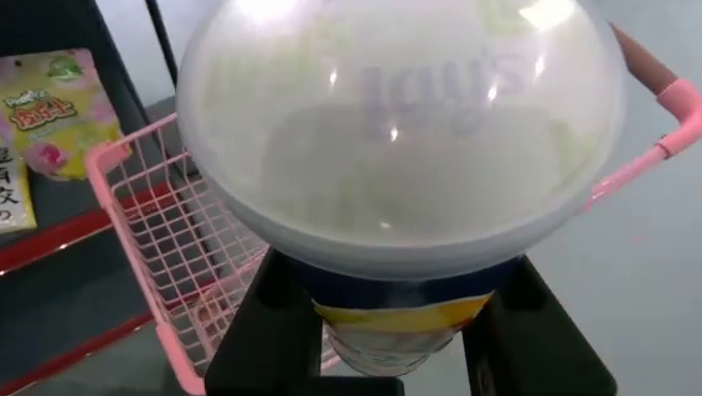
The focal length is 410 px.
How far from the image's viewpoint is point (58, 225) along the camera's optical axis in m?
0.639

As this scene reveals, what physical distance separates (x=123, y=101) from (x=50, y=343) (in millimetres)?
609

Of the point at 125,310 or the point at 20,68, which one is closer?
the point at 20,68

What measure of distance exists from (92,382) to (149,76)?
905 millimetres

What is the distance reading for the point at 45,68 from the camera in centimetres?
55.5

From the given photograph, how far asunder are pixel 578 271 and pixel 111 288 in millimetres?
1241

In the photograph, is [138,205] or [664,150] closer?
[664,150]

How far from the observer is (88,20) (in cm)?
57.0

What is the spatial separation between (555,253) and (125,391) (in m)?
1.207

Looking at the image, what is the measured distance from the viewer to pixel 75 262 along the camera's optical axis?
38.23 inches

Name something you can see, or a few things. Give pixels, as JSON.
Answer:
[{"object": "milky white lid", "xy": [398, 114]}]

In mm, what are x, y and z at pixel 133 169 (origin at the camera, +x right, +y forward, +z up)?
(-371, 701, 48)

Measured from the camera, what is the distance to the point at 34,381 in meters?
0.915

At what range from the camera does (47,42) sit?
557 mm

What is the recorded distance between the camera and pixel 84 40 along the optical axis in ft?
1.910

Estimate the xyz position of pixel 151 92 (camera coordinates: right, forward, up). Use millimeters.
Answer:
(-635, 1315, 335)

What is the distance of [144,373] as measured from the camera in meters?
1.020

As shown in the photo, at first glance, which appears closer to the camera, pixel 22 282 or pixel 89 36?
pixel 89 36
